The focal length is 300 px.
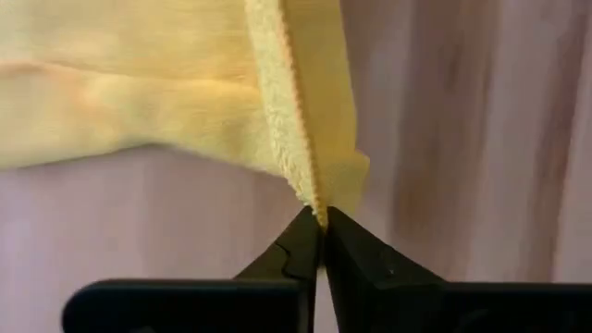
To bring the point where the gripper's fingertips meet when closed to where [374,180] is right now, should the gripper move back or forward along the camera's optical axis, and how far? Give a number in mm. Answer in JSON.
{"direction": "forward", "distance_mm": 44}

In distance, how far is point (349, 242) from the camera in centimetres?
7.6

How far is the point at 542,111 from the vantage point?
149 mm

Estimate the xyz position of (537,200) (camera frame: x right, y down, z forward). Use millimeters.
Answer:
(122, 16, 150)

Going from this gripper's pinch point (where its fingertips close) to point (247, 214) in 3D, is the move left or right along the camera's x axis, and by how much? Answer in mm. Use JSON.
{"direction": "left", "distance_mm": 37}

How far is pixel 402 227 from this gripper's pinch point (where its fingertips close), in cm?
6.3

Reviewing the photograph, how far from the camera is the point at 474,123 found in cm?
15.1

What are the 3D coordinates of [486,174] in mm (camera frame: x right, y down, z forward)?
(95, 3, 151)

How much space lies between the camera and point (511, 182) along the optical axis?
0.495 ft

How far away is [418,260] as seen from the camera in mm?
154

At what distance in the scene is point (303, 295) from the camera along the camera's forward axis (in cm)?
3.5

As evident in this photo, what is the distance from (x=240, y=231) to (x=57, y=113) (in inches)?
4.32

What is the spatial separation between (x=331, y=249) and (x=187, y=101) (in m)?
0.104

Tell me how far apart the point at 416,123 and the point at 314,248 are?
106 millimetres

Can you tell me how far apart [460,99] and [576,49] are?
61 mm

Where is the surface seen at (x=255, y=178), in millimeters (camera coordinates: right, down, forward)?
(-22, 5, 156)

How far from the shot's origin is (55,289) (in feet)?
0.531

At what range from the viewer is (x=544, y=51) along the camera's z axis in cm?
14.8

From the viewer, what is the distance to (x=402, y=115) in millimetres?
152

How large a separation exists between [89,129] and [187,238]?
74 millimetres

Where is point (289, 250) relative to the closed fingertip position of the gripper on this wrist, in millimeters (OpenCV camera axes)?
(-12, 0, -39)

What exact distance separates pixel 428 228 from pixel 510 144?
0.194 ft
